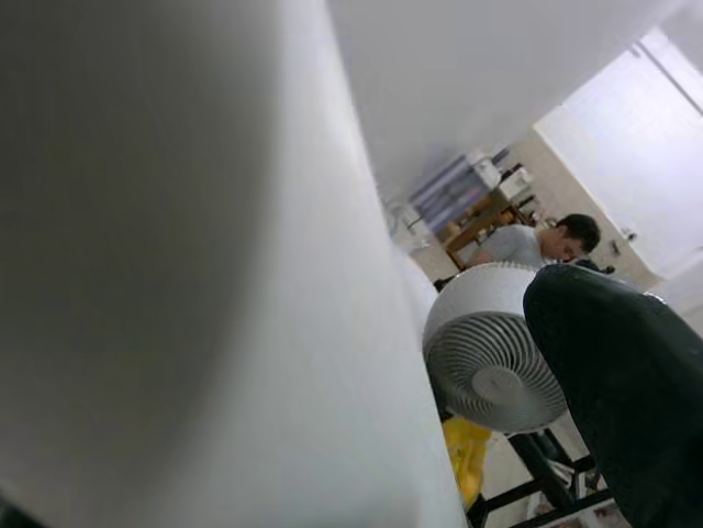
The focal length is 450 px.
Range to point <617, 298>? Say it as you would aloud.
eight centimetres
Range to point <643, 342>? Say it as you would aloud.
seven centimetres
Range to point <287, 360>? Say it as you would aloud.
twelve centimetres
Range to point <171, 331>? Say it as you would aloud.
eleven centimetres
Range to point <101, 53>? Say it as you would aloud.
eleven centimetres
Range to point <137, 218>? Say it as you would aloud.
eleven centimetres
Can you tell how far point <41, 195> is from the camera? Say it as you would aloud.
ten centimetres
